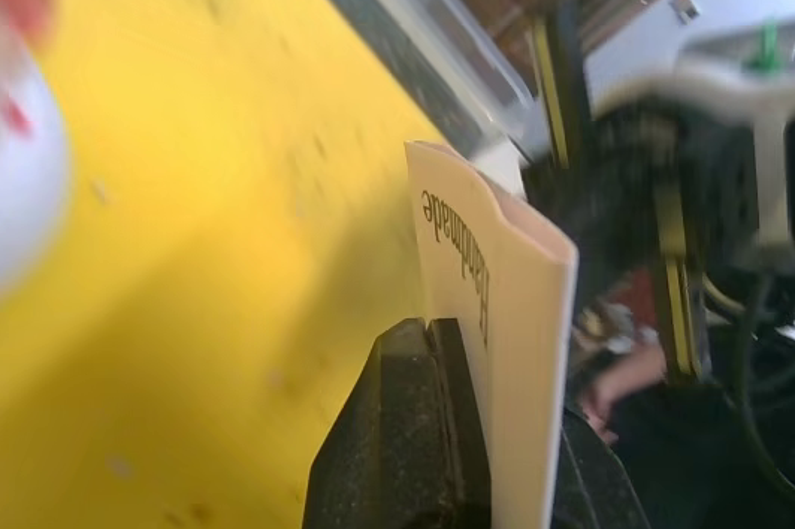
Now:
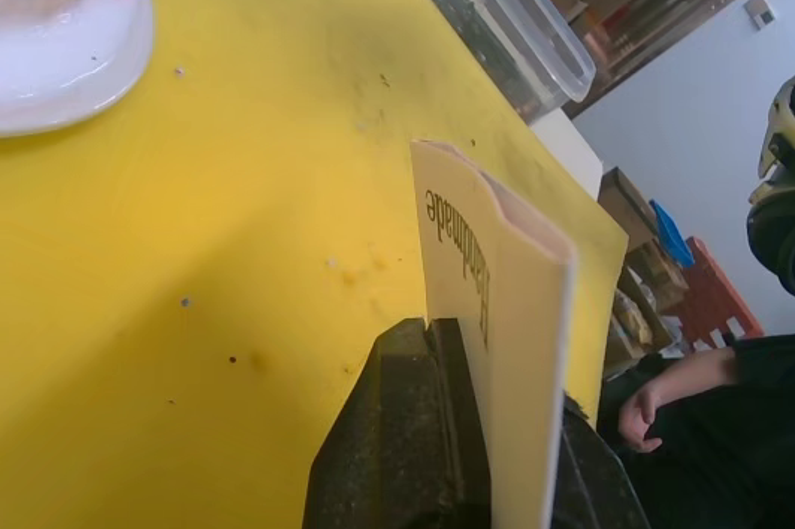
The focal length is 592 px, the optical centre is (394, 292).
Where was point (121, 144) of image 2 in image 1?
[41, 295]
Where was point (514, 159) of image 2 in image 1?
hidden
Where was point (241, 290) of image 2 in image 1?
[180, 437]
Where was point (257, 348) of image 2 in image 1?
[201, 501]
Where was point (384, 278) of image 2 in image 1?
[330, 379]
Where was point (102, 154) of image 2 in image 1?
[20, 313]
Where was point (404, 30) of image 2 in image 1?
[338, 84]
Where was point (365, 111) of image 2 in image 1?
[302, 188]
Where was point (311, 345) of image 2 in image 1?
[257, 480]
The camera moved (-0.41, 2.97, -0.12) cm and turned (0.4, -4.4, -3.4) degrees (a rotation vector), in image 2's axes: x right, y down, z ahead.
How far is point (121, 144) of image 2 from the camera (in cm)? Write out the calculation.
Match in image 1: (41, 295)
Lens distortion: small
Corrected for the turn = (41, 295) rotated by (-0.4, 4.4, 3.4) degrees = (100, 280)
Parallax in y = 280 − 144 = 136 px
Pixels from centre = 280 − 292 = -12 px
Depth = (focal length × move down − pixels from centre × move ahead) / parallax = (592 × 2.97 − (-12) × (-0.12)) / 136 = (1758.24 − 1.44) / 136 = 1756.8 / 136 = 12.9 cm
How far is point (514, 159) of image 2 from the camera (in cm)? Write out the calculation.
Match in image 1: hidden, so can't triangulate
Estimated depth ≈ 32.6 cm
